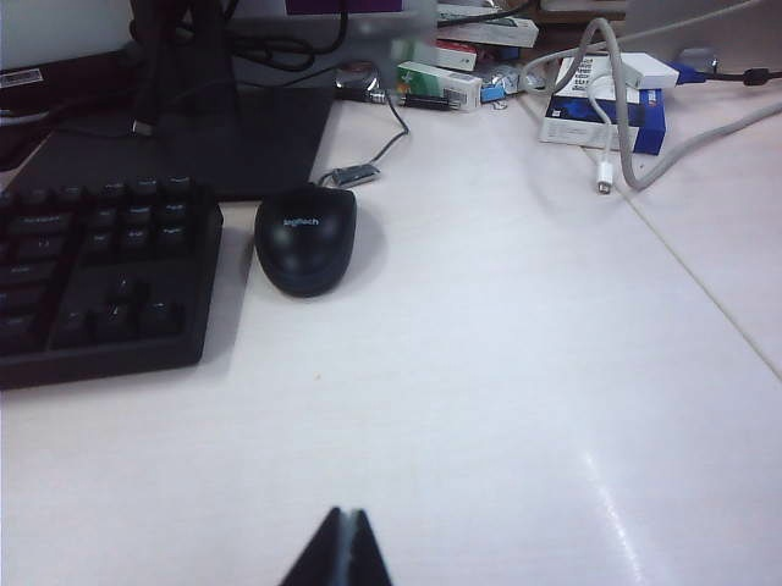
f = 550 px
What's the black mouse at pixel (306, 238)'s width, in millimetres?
59 mm
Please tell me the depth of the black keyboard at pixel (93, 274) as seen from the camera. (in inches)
11.7 in
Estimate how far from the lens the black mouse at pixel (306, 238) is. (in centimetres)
31.7 cm
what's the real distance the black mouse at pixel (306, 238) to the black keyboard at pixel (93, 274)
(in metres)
0.114 m
